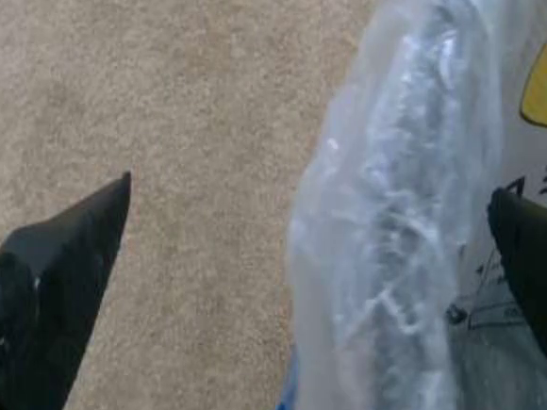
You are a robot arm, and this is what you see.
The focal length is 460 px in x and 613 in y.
Please give distance of pixel column 101, row 376 from pixel column 544, row 95. I need it in cm. Format: JSON

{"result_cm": 29}

i need the depth for pixel column 197, row 319
I need it in cm. Format: JSON

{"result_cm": 33}

Between pixel column 186, row 50 and pixel column 207, row 235, what's the distance (cm)? Format: JSON

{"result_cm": 13}

How much farther from the viewer is pixel column 196, row 278 than pixel column 544, row 95 (cm)? Format: JSON

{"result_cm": 16}

If I drew a straight line from pixel column 196, row 278 to pixel column 197, row 319, how long would it be (cm)? Format: JSON

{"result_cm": 2}

I'd like the distance from the camera to pixel column 186, row 50. I need it in cm. Format: JSON

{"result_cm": 40}

